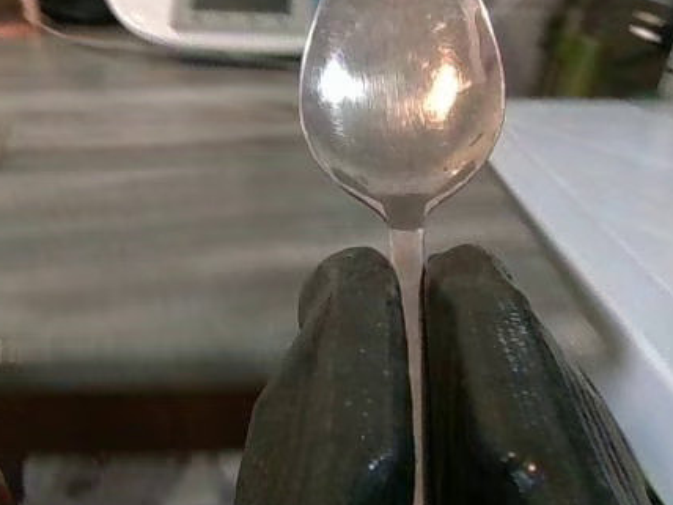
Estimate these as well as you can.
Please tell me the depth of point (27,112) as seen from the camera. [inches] 18.0 in.
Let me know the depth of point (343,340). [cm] 7.0 cm.
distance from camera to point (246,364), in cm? 23.6 cm.
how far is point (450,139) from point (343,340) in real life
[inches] 2.3 in.
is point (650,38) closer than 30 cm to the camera Nope.
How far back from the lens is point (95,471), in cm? 74.5 cm.
